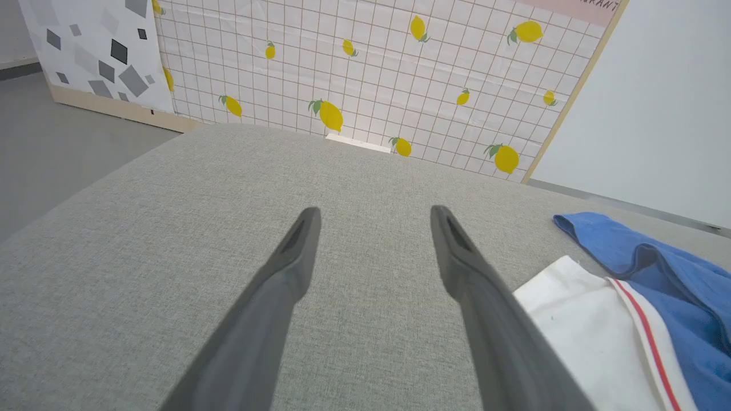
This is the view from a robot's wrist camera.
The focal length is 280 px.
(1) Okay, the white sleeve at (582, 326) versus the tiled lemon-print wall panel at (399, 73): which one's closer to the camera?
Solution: white sleeve
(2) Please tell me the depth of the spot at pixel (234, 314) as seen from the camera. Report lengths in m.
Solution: 0.063
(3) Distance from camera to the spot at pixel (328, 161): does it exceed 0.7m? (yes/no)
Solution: No
